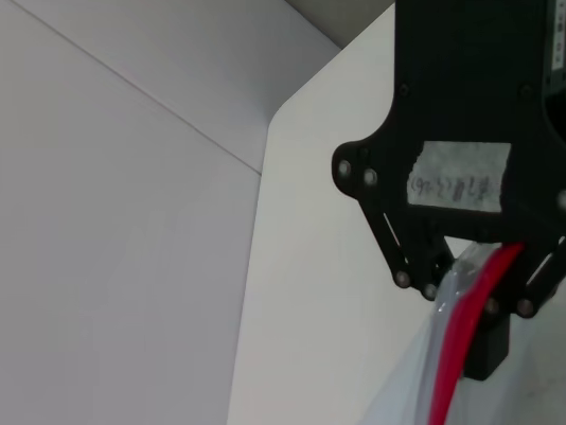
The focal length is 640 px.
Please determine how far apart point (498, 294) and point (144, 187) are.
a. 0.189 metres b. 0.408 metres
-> b
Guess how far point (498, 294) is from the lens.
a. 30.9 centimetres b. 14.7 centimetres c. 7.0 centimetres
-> b
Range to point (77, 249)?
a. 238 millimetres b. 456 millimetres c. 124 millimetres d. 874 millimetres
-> b
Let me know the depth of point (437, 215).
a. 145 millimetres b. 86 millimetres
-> a
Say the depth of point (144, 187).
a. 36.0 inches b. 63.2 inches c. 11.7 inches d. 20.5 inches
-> d
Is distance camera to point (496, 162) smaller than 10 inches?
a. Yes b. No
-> a
